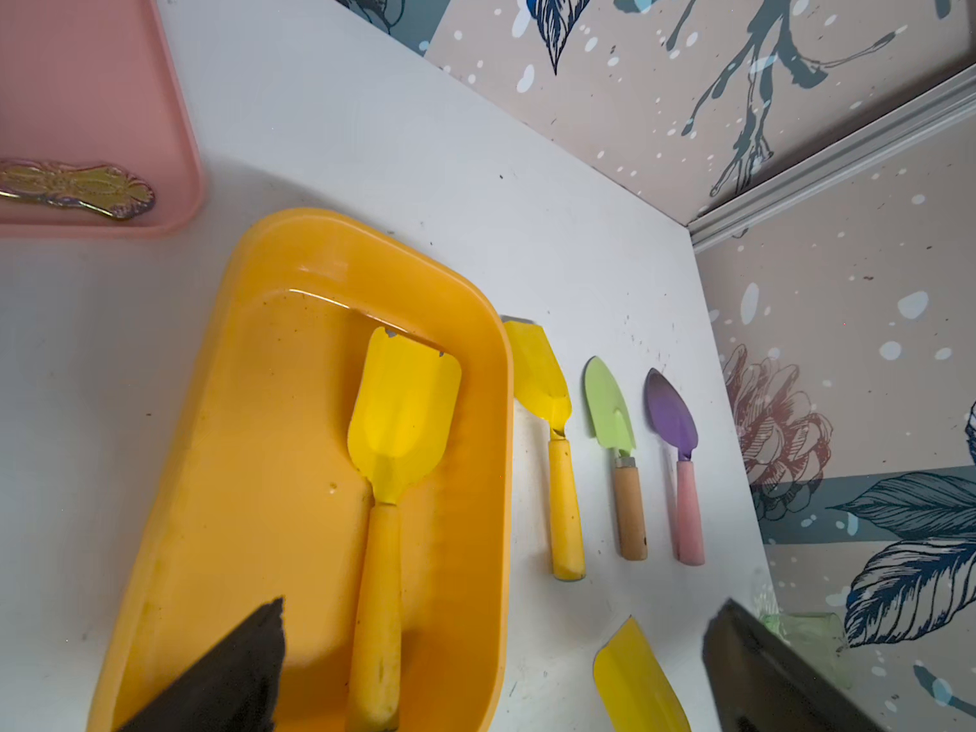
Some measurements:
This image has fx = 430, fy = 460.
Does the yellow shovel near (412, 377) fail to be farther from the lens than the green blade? yes
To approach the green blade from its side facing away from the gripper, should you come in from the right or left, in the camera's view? right
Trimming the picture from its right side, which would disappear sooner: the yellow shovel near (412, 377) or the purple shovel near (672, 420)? the purple shovel
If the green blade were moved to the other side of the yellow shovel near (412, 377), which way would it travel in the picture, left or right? left
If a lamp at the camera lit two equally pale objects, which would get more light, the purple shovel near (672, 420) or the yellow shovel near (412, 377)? the yellow shovel
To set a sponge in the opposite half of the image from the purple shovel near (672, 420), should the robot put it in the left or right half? left
